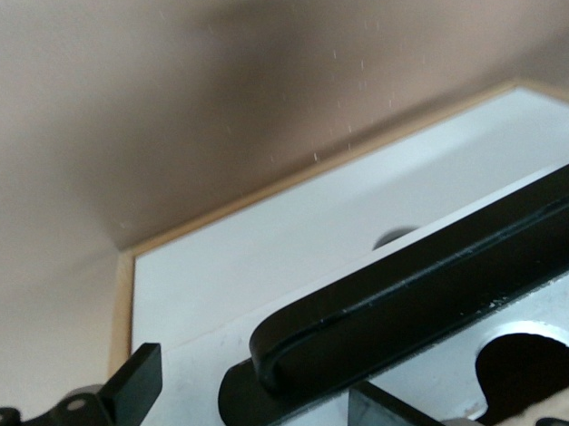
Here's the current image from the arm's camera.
The photo places the spot at x=203, y=257 at a depth of 0.248 m.
Measured in 3D, the distance from the spot at x=342, y=113 to the spot at x=387, y=187 is 0.062 m.
Between the spot at x=387, y=187 and the spot at x=397, y=348, the one more in the foreground is the spot at x=397, y=348.
In the comparison between the spot at x=53, y=269 and the spot at x=318, y=327, the closer to the camera is the spot at x=318, y=327.
Seen from the camera, the spot at x=342, y=113 lies at a depth of 0.252 m.
